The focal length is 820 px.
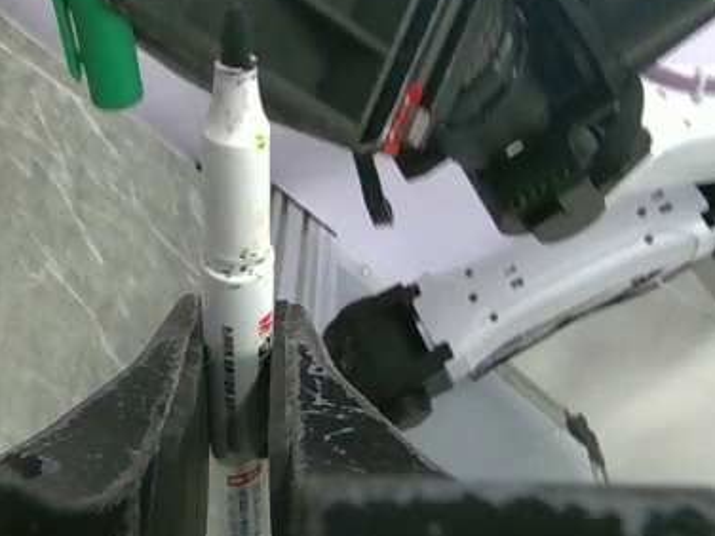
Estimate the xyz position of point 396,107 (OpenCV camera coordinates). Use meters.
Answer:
(0.010, -0.041, 0.209)

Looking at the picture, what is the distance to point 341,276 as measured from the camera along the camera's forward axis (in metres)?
0.84

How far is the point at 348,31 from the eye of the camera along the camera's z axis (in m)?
0.20

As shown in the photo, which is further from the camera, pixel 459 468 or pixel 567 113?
pixel 459 468

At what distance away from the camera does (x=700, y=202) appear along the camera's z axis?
0.53 metres

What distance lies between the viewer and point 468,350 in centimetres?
54.8

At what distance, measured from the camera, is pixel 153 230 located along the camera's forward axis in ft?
2.14

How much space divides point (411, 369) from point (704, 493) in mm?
512

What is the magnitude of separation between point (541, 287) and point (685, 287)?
17.20 inches

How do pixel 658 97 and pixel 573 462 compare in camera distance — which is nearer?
pixel 658 97

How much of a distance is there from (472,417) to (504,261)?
0.38 m

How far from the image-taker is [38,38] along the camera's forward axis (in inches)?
28.94

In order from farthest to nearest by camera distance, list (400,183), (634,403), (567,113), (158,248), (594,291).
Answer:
(634,403), (400,183), (158,248), (594,291), (567,113)

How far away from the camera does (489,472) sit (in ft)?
2.79

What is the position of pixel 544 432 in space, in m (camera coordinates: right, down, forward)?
(0.221, 0.195, 1.016)

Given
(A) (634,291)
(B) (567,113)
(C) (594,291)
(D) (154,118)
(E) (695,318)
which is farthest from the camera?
(E) (695,318)

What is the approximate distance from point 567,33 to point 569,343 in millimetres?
954

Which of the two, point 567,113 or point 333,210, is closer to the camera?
point 567,113

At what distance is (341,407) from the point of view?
94 mm

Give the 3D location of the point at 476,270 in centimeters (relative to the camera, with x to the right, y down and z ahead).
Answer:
(7.8, 0.1, 55.8)

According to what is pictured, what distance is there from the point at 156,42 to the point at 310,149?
662 millimetres

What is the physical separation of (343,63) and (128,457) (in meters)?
0.15

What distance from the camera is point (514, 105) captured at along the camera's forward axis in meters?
0.29
